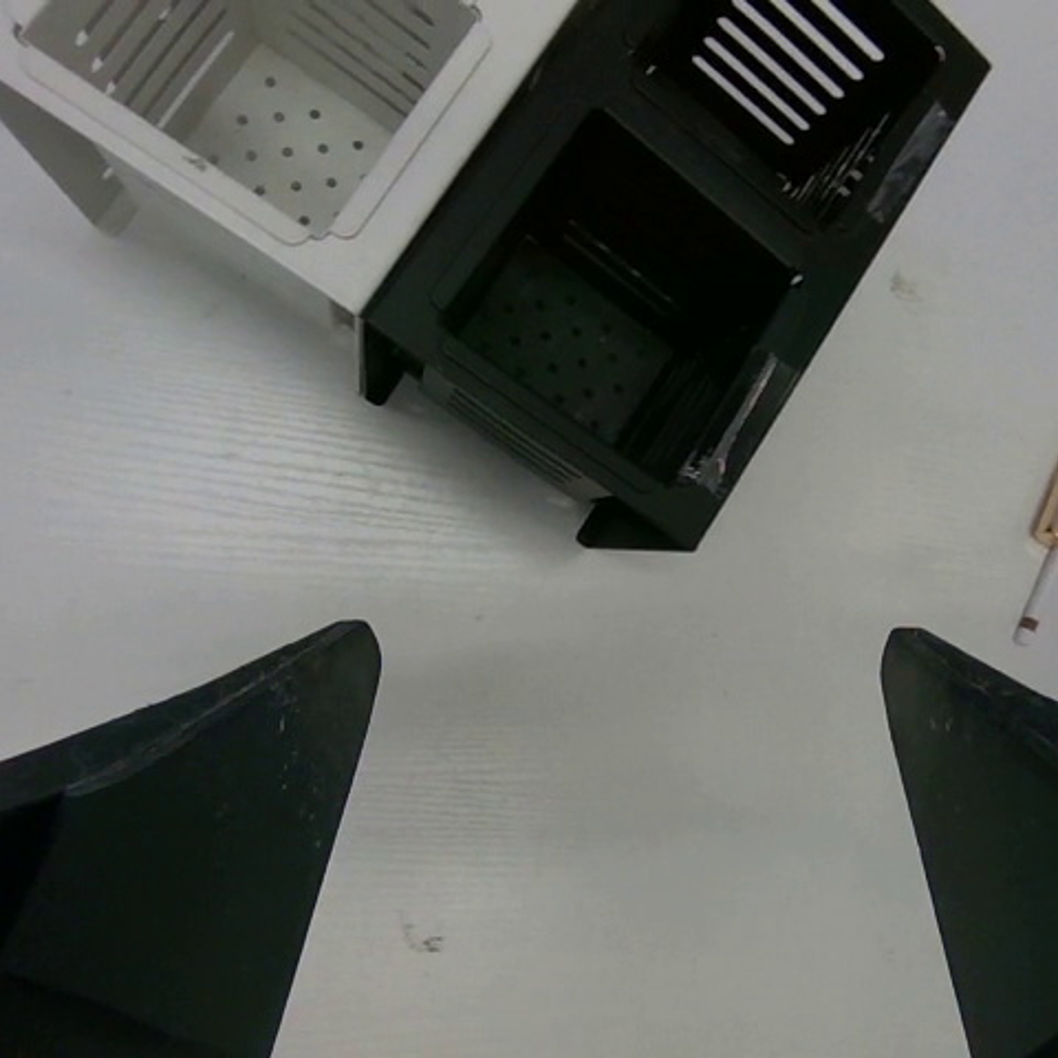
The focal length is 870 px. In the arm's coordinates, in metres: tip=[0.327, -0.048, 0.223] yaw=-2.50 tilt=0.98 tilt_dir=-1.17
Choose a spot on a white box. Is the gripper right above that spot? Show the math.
White box: at (254, 111)
Spot straight below the gripper: (474, 610)
Offset right in the picture ≈ -0.083 m
Offset up in the picture ≈ 0.174 m
Picture right, in the arm's axes = (cos(yaw), sin(yaw)) = (cos(-2.50), sin(-2.50)) = (-0.801, -0.598)
Picture up, in the arm's axes = (-sin(yaw), cos(yaw)) = (0.598, -0.801)
Move = offset right × picture right + offset up × picture up = -0.083 × (-0.801, -0.598) + 0.174 × (0.598, -0.801) = (0.171, -0.090) m
Goal = tip + move = (0.327, -0.048) + (0.171, -0.090) = (0.498, -0.138) m
Distance to move = √(0.171² + (-0.090)²) = 0.193 m
Lined up (within 0.02 m)? 0.193 ≥ 0.02, so no
